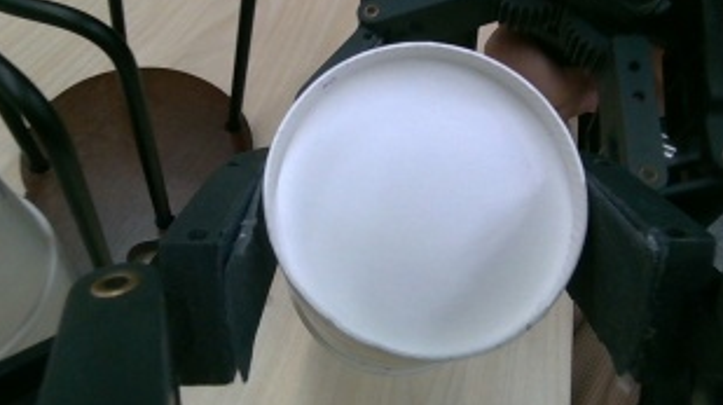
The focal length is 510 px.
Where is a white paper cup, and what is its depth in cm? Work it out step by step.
Pixel: (424, 181)
Edges: (371, 53), (480, 352)
Size in the image = √((480 − 371)² + (352 − 53)²) = 318 px
Physical size ≈ 5.0 cm
Distance from the camera = focal length × physical size / size in the image = 510 × 5.0 / 318 = 8.0 cm
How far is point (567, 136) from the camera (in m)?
0.083
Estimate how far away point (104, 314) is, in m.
0.061
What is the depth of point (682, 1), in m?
0.149
